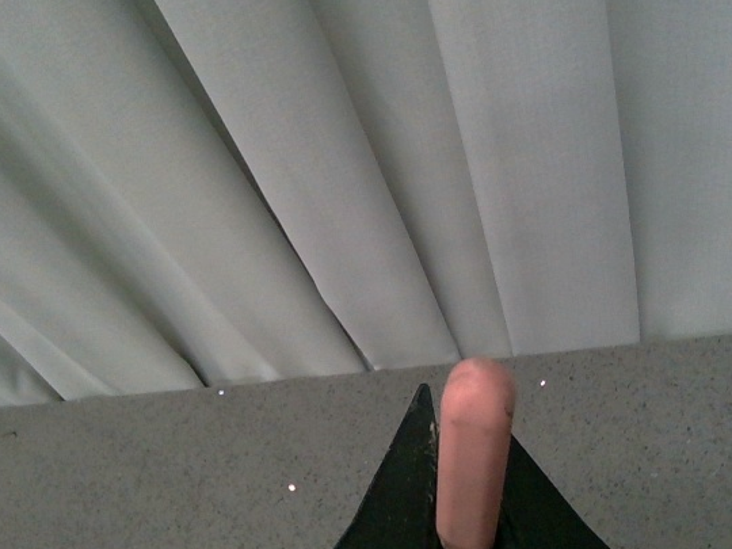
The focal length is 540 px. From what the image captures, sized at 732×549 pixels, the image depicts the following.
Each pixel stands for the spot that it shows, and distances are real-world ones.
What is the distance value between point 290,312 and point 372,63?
216mm

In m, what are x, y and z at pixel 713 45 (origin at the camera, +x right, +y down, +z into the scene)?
(0.178, -0.118, 0.268)

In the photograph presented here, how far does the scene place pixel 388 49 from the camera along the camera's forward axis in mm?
301

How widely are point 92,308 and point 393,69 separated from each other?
1.184 ft

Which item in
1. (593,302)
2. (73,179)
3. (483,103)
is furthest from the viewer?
(73,179)

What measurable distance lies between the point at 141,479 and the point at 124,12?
0.40 meters

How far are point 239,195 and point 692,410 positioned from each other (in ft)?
1.12

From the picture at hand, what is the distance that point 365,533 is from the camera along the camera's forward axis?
6.3 cm

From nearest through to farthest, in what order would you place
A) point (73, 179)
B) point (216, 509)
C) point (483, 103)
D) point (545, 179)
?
1. point (483, 103)
2. point (545, 179)
3. point (73, 179)
4. point (216, 509)

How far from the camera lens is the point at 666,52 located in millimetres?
279

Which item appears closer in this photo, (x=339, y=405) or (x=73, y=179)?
(x=73, y=179)

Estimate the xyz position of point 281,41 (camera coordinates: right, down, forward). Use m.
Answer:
(-0.043, -0.119, 0.276)

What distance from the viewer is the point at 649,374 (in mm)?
385

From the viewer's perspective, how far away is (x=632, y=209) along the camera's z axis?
1.154 ft

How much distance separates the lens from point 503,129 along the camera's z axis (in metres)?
0.29

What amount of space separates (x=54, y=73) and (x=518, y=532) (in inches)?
14.35

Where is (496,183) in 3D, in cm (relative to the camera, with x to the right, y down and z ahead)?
(7.6, -5.3, 31.2)

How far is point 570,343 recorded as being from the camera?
16.50 inches

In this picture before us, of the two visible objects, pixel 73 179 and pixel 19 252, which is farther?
pixel 19 252

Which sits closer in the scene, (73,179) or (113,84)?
(113,84)

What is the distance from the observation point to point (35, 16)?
0.992 ft

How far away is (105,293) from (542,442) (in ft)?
1.29

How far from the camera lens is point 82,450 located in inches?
21.94
